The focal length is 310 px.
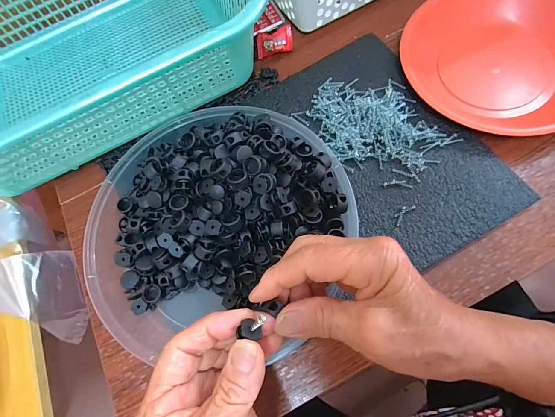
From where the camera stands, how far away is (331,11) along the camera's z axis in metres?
0.370

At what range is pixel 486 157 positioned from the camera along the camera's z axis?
0.979 ft

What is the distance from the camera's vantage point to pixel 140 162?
313 millimetres

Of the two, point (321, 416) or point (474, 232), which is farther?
point (321, 416)

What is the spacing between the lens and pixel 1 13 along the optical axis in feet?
1.333

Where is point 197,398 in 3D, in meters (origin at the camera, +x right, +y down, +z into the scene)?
(-0.046, 0.109, 0.180)

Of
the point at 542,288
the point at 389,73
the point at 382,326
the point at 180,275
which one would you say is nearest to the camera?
the point at 382,326

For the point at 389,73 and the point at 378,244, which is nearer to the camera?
the point at 378,244

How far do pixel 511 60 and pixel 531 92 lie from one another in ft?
0.143

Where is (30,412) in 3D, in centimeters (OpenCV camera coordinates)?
(-21.7, 17.9, 27.5)

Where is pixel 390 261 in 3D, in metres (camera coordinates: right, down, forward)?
(0.058, 0.027, 0.162)

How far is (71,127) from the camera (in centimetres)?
29.3

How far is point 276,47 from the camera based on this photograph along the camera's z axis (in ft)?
1.229

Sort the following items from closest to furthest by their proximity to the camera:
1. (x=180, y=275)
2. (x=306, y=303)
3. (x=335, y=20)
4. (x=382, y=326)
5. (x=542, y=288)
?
(x=382, y=326) → (x=306, y=303) → (x=180, y=275) → (x=335, y=20) → (x=542, y=288)

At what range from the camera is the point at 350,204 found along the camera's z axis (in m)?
0.263

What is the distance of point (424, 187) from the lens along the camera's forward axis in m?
0.296

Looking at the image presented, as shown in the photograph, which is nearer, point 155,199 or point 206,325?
point 206,325

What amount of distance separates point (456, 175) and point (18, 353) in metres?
0.446

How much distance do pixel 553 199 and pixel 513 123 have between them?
0.081m

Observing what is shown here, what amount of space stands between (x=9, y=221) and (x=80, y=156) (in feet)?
0.351

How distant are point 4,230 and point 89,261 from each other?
14.3cm

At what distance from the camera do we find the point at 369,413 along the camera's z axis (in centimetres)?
62.3

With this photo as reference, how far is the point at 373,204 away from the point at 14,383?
36.8cm
